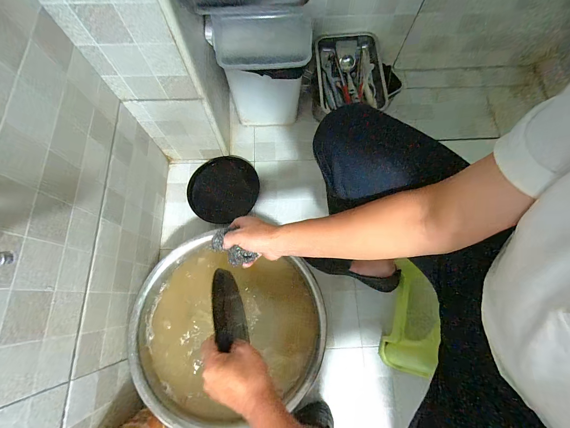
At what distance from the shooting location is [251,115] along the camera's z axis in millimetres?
957

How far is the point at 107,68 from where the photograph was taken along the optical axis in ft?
1.827

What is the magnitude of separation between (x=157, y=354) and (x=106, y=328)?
0.441 feet

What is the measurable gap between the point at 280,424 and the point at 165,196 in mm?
782

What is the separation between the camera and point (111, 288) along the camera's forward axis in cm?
58.7

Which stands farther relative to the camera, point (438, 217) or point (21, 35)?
point (21, 35)

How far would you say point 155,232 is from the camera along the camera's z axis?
0.792 m

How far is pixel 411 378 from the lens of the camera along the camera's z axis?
2.249 feet

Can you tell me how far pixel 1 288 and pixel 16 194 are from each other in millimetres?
132

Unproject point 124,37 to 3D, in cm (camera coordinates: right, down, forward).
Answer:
(-29.8, -32.9, 49.5)

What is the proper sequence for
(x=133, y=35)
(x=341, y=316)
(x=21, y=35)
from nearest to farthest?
(x=21, y=35)
(x=133, y=35)
(x=341, y=316)

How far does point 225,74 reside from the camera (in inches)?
31.73

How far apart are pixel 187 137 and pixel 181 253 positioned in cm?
36.4

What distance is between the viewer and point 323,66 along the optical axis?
879 millimetres

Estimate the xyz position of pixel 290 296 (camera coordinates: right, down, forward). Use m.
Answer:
(0.015, 0.214, 0.685)

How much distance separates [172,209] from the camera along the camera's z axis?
0.885 metres

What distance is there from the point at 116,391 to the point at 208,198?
0.533 metres

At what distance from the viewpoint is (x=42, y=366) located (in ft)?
1.364

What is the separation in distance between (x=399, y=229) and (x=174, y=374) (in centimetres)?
60.3

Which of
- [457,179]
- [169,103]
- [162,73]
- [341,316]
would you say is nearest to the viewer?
[457,179]

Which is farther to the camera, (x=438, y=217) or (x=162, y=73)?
(x=162, y=73)

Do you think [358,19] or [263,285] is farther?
[358,19]

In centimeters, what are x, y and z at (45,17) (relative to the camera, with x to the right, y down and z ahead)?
(-40.7, -33.5, 45.2)
